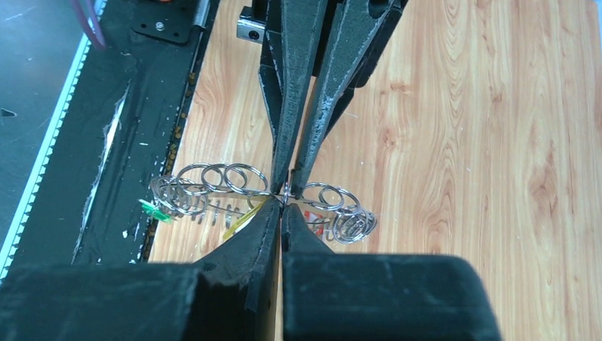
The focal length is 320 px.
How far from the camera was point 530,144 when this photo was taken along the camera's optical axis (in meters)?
0.53

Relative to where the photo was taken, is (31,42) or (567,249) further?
(567,249)

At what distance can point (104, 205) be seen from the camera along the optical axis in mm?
348

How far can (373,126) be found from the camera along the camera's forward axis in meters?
0.46

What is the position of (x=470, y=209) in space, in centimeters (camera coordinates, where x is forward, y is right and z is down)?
(47.1, 24.8, 5.7)

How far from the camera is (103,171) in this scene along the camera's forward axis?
35.4 centimetres

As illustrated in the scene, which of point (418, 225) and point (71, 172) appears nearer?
point (71, 172)

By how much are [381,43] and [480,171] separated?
41.0 centimetres

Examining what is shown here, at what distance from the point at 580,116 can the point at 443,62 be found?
28.2cm

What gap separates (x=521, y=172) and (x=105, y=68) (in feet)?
2.01

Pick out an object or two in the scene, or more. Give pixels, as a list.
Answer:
- keys (243, 218)

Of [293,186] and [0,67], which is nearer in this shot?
[293,186]

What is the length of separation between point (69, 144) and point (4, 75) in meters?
0.11

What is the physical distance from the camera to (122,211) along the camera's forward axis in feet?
1.16

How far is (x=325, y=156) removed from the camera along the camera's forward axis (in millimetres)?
430

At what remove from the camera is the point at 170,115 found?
0.39 m

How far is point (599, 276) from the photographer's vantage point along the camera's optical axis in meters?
0.50

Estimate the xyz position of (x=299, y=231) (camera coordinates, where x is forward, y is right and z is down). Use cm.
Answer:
(10.4, 0.0, 2.0)
